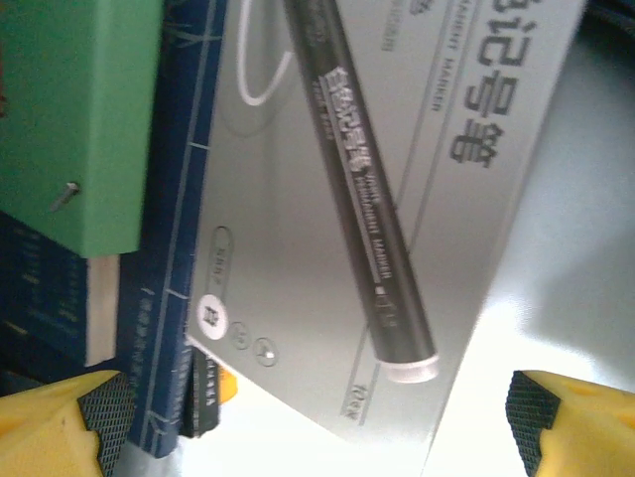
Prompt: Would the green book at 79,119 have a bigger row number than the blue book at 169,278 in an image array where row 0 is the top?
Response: no

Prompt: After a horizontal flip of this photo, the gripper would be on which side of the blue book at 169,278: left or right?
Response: left

